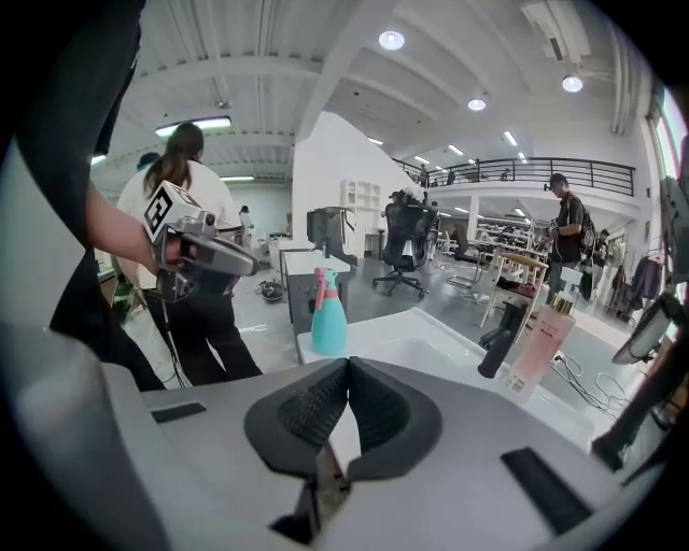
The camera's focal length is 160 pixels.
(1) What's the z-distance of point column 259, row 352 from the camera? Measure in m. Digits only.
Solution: 1.35
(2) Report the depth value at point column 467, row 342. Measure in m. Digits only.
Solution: 0.38
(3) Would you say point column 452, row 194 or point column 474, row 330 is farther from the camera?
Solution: point column 452, row 194
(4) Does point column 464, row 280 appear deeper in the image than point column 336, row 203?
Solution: No
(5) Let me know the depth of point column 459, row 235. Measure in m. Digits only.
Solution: 2.30
